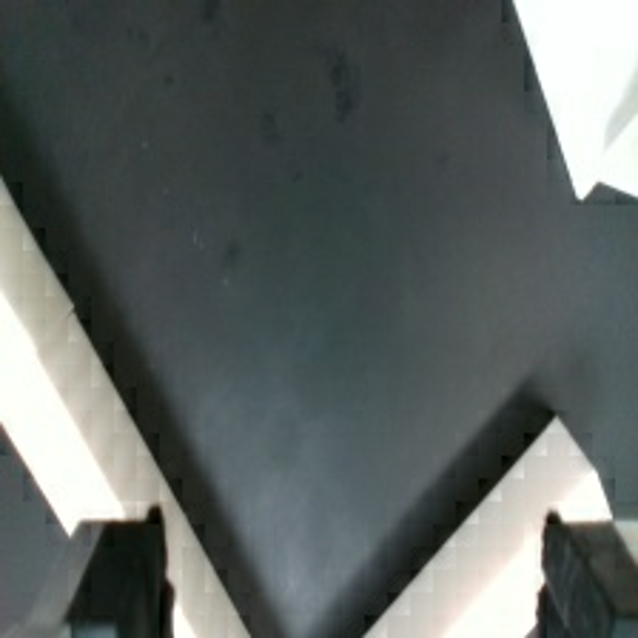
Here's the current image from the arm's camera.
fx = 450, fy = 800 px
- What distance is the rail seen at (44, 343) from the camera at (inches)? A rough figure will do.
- 7 inches
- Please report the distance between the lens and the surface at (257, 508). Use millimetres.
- 208 millimetres
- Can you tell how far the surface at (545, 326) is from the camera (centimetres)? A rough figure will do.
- 20 centimetres
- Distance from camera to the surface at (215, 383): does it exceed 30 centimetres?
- no
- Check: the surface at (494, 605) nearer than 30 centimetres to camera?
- yes
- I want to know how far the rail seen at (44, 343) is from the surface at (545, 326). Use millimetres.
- 204 millimetres
